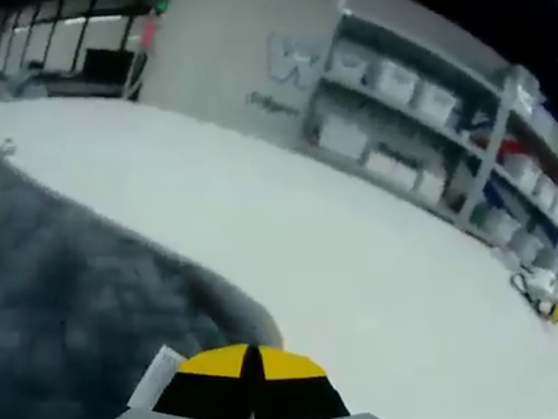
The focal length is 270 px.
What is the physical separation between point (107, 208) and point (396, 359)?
0.234 m

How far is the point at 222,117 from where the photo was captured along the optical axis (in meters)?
2.583

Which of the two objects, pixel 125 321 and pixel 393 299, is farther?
pixel 393 299

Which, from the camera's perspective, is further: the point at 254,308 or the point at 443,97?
the point at 443,97

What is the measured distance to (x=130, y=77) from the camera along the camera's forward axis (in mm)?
2223

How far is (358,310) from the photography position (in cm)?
18.4

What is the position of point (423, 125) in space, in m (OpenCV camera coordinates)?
(1.424, -0.816, 2.319)

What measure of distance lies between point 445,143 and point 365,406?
2.850 metres

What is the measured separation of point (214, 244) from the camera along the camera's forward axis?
197mm

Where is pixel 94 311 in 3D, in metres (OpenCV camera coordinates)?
(-0.082, 0.046, 0.097)

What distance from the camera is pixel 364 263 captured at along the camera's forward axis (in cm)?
26.3

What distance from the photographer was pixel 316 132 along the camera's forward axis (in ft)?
7.525

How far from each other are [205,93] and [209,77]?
0.549 feet

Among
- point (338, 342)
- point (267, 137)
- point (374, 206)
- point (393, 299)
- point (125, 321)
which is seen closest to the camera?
point (125, 321)

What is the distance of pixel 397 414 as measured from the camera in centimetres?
10.4

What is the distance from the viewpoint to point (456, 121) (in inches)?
85.15

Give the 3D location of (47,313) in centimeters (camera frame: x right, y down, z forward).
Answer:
(-9.9, 4.5, 8.0)

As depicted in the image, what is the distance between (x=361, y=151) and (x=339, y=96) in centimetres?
62.5

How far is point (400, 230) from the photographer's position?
0.449 m

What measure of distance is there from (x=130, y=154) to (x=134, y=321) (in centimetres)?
28.6

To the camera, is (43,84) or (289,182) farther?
(43,84)

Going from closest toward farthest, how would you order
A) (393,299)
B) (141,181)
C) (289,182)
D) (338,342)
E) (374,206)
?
(338,342)
(393,299)
(141,181)
(289,182)
(374,206)

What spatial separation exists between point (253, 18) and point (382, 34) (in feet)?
4.162
